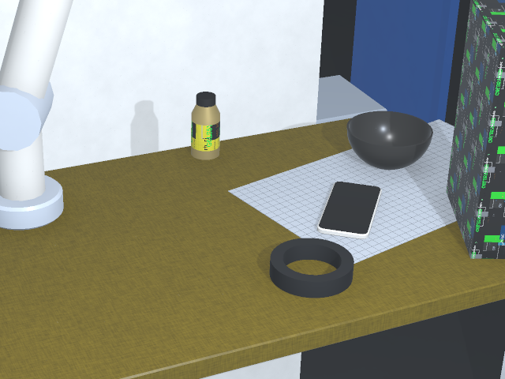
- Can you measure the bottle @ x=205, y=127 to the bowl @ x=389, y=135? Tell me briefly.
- I get 30 cm.
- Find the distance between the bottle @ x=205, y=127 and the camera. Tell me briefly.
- About 173 cm.
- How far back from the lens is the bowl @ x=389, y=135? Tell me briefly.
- About 181 cm from the camera.
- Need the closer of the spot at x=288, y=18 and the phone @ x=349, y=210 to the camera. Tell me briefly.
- the phone @ x=349, y=210
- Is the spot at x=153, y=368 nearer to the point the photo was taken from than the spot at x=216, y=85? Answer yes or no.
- yes
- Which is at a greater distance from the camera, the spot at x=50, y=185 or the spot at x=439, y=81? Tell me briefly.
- Farther: the spot at x=439, y=81
